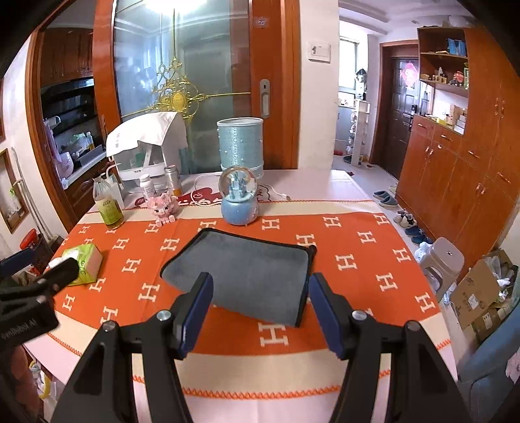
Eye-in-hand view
Would turning the camera to the right make the bottle at (109,209) drift toward the edge of the frame?
Options: yes | no
-> yes
Always grabbing the rightmost remaining item in view, which of the bottle at (109,209) or the blue snow globe at (237,182) gets picked second?
Options: the blue snow globe | the bottle
-> the bottle
